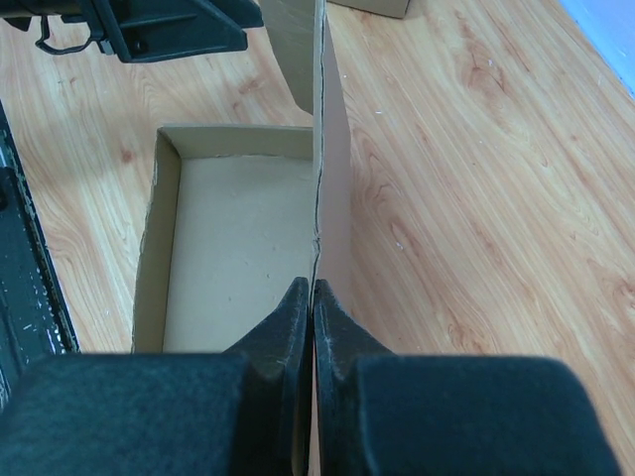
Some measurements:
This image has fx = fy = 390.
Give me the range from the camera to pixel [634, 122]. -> 18.2in
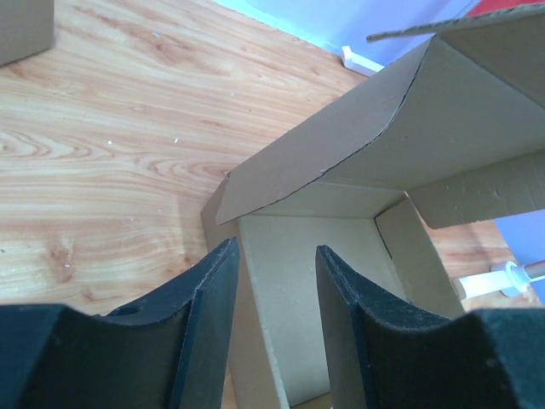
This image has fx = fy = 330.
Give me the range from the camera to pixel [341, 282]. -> 3.9in
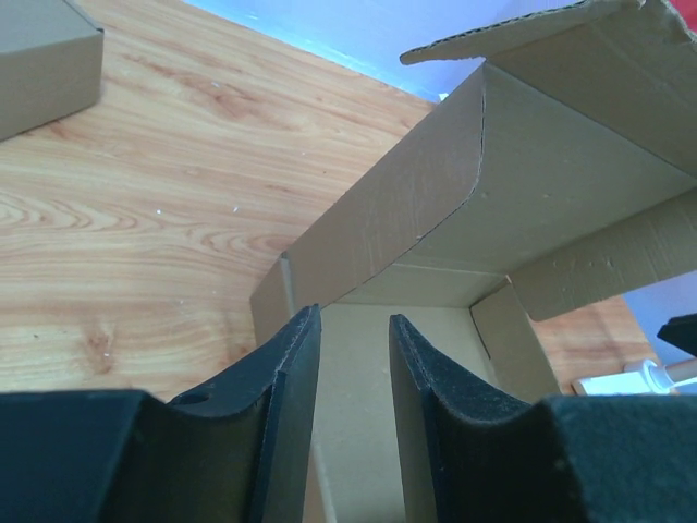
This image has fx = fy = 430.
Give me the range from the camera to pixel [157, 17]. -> 17.6in
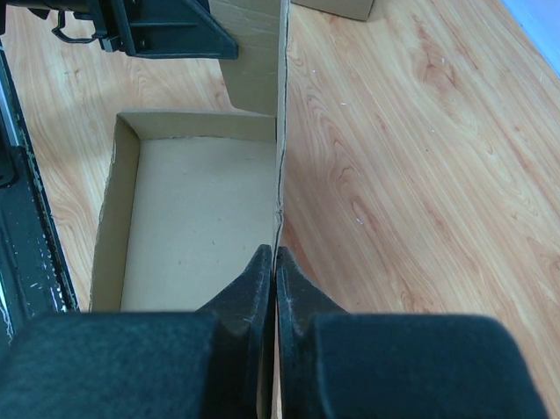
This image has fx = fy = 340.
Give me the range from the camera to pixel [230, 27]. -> 9.8in
